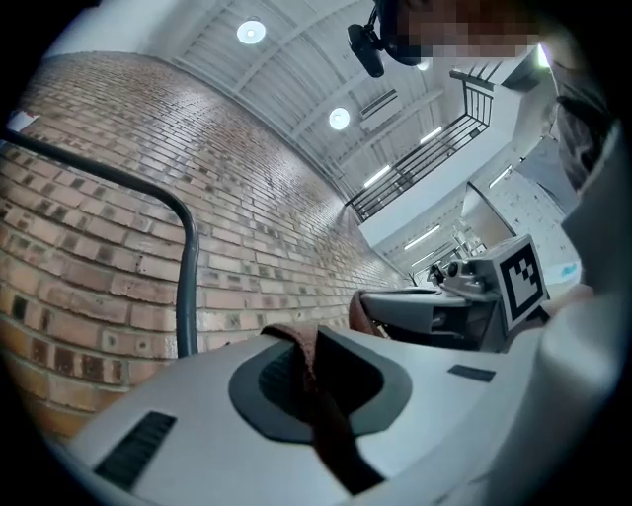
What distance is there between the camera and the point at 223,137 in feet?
2.971

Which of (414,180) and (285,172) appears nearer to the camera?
(285,172)

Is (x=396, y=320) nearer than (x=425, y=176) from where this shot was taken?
Yes

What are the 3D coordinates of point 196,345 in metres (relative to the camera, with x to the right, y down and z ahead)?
(-0.138, 0.112, 0.128)

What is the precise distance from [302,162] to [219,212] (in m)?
2.904

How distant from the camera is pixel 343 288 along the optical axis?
102.4cm

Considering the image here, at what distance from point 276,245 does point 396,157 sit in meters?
6.658

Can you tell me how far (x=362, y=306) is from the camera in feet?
0.484

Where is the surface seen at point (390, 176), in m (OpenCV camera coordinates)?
(1.956, -1.892, 3.403)

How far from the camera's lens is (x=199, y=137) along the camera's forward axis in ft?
2.216

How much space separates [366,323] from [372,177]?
6.539 m

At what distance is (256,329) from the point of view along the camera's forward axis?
1.346 ft

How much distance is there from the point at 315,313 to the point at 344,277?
541 millimetres

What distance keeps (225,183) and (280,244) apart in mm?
436

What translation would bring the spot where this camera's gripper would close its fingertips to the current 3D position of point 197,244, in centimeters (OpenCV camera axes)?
(-19.9, -6.1, 9.7)

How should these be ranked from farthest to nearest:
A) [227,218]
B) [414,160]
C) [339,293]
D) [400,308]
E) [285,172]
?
[414,160] → [285,172] → [339,293] → [227,218] → [400,308]

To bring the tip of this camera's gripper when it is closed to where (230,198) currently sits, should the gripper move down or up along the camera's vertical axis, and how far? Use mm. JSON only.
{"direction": "up", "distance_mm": 300}

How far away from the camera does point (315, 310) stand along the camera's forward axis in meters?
0.669

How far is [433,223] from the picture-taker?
374.1cm

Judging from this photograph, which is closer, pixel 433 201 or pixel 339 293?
pixel 339 293

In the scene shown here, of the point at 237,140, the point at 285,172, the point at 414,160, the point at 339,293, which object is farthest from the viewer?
the point at 414,160

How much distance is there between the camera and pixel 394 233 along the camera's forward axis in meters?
2.965

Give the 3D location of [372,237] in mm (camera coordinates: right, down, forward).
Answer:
(1283, -260, 3186)

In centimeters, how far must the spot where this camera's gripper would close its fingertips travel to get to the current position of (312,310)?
59.0

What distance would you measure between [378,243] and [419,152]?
2.744m

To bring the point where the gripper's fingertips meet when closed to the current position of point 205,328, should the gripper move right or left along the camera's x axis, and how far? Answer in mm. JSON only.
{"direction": "left", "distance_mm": 286}

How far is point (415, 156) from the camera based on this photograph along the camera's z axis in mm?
3072
